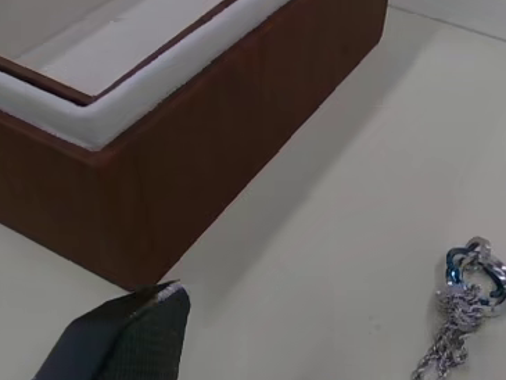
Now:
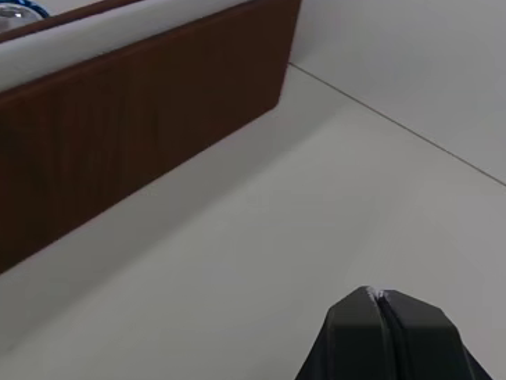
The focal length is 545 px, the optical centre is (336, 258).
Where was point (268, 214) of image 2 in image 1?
[412, 127]
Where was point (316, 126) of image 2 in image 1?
[423, 51]
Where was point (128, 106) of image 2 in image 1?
[299, 48]
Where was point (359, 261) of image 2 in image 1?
[500, 150]
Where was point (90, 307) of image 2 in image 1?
[306, 217]
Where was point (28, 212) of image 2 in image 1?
[245, 148]
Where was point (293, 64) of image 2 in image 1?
[382, 3]
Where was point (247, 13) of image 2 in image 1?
out of view
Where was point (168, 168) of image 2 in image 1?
[319, 105]
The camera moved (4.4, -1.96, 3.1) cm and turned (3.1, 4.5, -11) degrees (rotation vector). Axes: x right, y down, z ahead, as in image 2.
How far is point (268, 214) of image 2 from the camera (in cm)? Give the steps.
Same point in image 1: (412, 127)
Lens distortion: small
Corrected for the turn = (412, 127) rotated by (-3.1, -4.5, 11) degrees = (389, 171)
Disparity in x = 389 - 268 = 121 px
Pixels from centre = 389 - 336 = 53 px
Depth = (focal length * move right - pixels from centre * move ahead) / disparity = (545 * 4.4 - 53 * 3.1) / 121 = (2398 - 164.3) / 121 = 2233.7 / 121 = 18.5 cm
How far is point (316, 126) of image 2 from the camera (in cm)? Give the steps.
Same point in image 1: (423, 51)
Lens distortion: small
Corrected for the turn = (423, 51) rotated by (-3.1, -4.5, 11) degrees = (413, 102)
Disparity in x = 413 - 316 = 97 px
Pixels from centre = 413 - 336 = 77 px
Depth = (focal length * move right - pixels from centre * move ahead) / disparity = (545 * 4.4 - 77 * 3.1) / 97 = (2398 - 238.7) / 97 = 2159.3 / 97 = 22.3 cm
